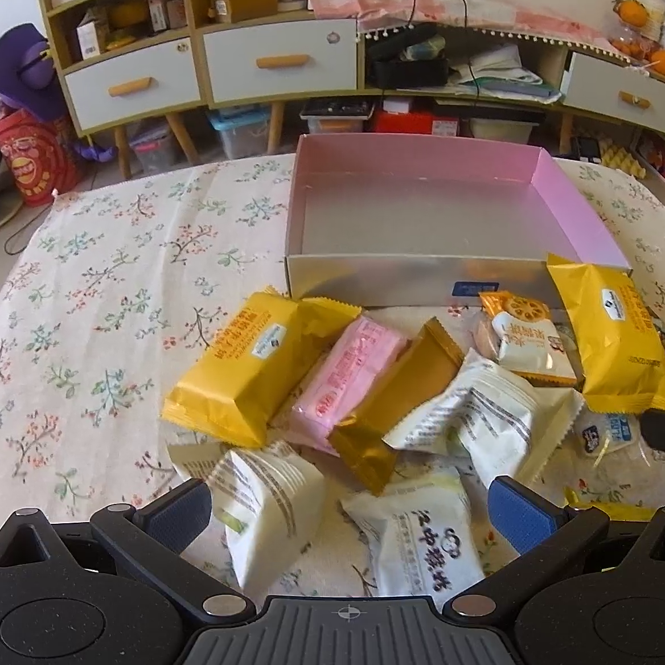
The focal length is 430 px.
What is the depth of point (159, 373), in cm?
26.7
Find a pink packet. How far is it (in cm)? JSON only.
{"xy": [366, 347], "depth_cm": 24.2}
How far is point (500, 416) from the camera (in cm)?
18.9
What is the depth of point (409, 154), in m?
0.378
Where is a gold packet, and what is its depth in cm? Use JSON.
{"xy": [427, 367], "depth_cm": 23.9}
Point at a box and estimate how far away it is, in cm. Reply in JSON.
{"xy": [395, 221], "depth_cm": 34.8}
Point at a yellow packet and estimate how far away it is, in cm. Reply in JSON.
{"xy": [228, 398], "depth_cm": 21.0}
